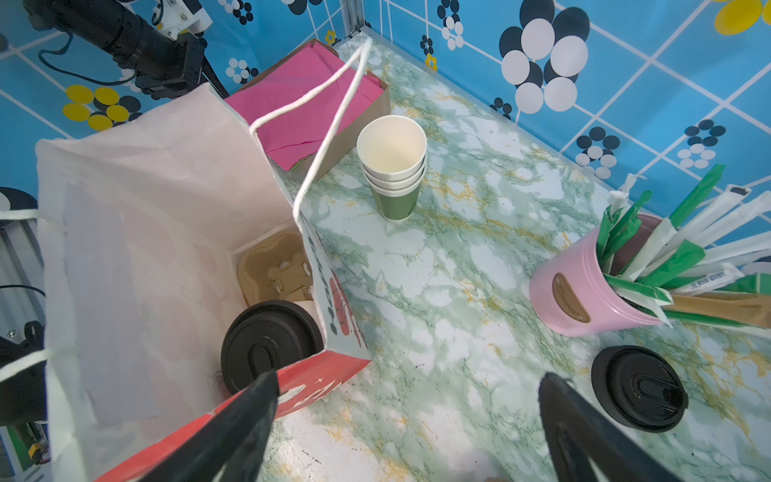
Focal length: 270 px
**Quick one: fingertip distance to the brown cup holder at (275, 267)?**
approximately 370 millimetres

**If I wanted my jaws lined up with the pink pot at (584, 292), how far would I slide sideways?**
193 millimetres to the right

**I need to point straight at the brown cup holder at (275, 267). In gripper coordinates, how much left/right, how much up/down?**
194 millimetres to the left, 136 millimetres down

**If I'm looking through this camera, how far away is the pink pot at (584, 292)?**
approximately 286 millimetres

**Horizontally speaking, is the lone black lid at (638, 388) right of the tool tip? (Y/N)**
Y

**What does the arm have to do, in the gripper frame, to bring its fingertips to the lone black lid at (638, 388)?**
283 millimetres to the right, 209 millimetres down, 152 millimetres forward

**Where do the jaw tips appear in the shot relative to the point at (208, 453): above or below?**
above

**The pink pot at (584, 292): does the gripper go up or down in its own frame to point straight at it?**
down

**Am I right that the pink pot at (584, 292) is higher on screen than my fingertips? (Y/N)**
Y

